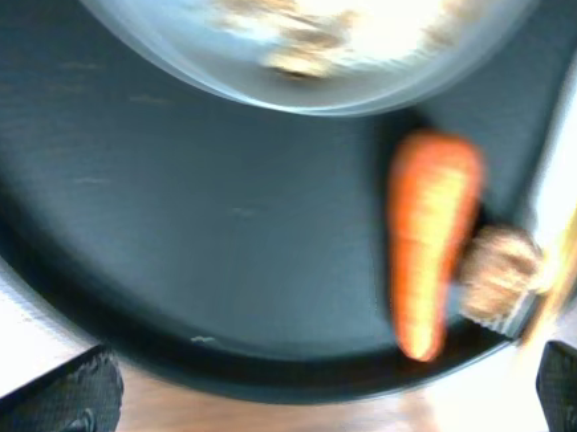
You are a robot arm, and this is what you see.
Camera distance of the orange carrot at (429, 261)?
20.6 centimetres or so.
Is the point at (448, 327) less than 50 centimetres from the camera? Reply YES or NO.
YES.
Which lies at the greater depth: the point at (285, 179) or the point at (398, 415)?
The farther one is the point at (398, 415).
